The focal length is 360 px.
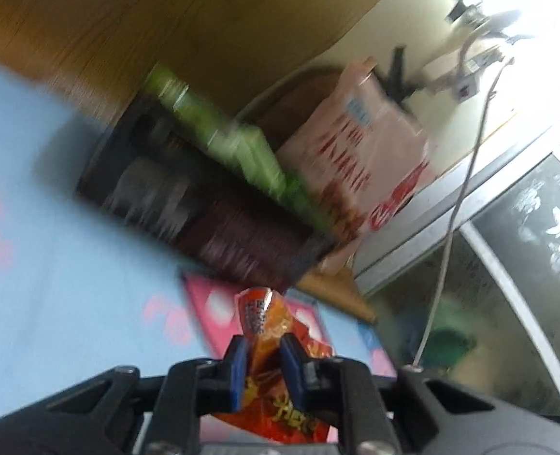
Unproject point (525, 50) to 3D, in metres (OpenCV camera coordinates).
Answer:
(0.442, -0.331, 0.478)

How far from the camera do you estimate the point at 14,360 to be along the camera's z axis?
0.359 feet

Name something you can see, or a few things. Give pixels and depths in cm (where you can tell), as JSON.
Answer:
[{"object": "large pale snack bag", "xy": [362, 154], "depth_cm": 41.4}, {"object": "orange snack packet", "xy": [275, 333]}, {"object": "cartoon-print bed sheet", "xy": [19, 275], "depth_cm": 13.8}, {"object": "dark open box", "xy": [202, 218], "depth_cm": 24.8}]

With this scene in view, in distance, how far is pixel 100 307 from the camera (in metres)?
0.170

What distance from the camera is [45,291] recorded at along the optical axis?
145 mm

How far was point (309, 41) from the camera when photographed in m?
0.348

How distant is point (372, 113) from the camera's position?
40.1 centimetres

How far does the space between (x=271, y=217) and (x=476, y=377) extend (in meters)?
0.526

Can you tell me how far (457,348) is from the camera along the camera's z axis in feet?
1.893

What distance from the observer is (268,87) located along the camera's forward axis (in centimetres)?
39.4

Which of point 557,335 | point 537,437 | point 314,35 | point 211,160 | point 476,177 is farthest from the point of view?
point 476,177

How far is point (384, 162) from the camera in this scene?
434 mm

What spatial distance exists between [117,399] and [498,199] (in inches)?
28.64

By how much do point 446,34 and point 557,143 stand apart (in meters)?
0.373

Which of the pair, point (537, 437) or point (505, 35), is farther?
point (505, 35)

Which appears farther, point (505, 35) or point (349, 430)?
point (505, 35)

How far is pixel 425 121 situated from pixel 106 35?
1.537 ft

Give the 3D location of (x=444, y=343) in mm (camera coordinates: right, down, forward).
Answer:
(309, 210, 595)
